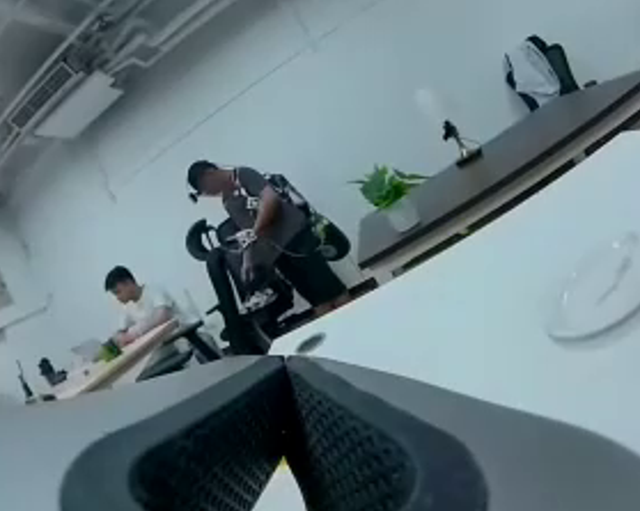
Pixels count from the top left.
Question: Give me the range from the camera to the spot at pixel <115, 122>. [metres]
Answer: About 3.20 m.

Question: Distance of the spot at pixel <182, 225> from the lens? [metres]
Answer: Its depth is about 3.34 m.

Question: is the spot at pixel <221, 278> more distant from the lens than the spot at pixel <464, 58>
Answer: Nope.

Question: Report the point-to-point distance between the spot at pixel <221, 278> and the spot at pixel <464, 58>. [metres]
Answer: About 2.68 m.

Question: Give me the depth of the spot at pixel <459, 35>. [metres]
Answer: Looks like 2.52 m.

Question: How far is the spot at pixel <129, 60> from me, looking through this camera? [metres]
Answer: It's roughly 2.49 m from the lens.

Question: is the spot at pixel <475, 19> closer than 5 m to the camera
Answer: Yep.

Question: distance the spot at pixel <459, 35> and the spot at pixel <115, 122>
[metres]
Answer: My estimate is 3.57 m.

